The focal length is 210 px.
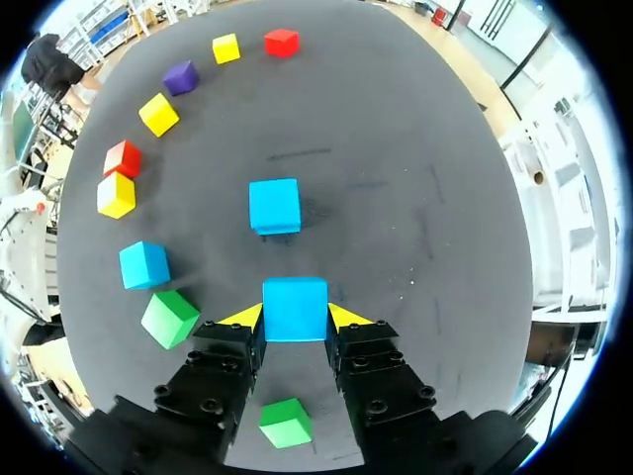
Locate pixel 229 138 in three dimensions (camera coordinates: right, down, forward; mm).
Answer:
(-65, -83, 167)

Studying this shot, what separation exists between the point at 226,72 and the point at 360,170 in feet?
0.649

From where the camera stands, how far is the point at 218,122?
0.170 metres

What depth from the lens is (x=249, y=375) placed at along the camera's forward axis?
6.3cm

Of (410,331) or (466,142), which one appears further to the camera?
(466,142)

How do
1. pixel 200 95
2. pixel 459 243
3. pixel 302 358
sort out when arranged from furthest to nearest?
pixel 200 95 → pixel 459 243 → pixel 302 358

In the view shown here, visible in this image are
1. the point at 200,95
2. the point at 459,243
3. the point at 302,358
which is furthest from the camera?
the point at 200,95

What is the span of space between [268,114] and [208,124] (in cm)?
6.0

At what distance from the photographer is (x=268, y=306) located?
0.091m

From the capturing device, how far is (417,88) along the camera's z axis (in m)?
0.191

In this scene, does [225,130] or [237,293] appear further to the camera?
[225,130]

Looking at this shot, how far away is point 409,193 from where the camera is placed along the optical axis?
16.2 centimetres

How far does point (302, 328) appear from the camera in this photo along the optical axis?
8.9 centimetres

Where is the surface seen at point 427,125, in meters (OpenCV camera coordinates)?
(0.138, -0.116, 0.179)

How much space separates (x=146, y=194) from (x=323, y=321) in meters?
0.186

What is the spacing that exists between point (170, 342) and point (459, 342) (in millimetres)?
246

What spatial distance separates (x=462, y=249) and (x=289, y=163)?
0.177 m

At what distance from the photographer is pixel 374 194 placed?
0.161 m

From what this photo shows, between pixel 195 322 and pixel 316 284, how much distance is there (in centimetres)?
10.8

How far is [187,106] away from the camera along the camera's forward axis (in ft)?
0.574

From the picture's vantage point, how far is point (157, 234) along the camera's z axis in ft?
0.489

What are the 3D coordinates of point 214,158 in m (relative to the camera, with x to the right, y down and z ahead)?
(-0.077, -0.062, 0.163)

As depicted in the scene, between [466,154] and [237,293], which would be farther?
[466,154]
